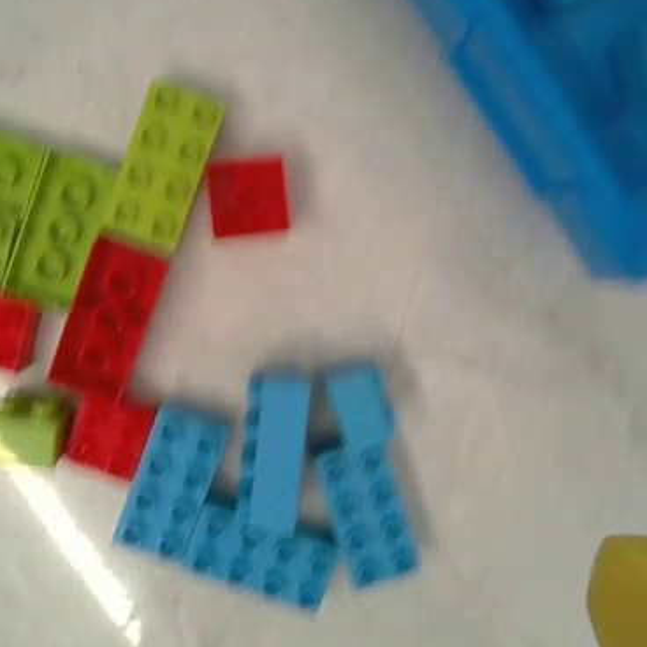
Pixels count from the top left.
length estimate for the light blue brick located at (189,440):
2.5 inches
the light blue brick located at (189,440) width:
1.2 inches
